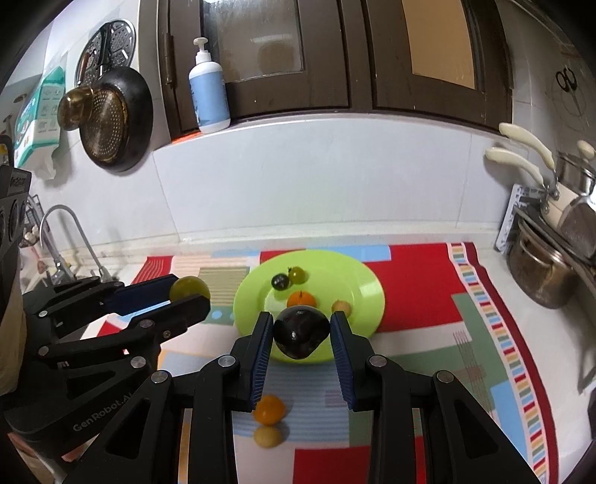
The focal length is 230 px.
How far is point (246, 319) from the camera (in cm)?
29.9
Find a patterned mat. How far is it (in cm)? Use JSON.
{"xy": [428, 290], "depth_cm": 32.5}
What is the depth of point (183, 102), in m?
0.329
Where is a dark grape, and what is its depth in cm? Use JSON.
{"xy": [280, 280], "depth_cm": 34.4}
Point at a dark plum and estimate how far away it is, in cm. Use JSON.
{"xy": [301, 332], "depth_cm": 10.6}
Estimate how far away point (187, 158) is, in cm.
34.1
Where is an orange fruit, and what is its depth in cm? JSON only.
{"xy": [301, 298], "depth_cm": 29.4}
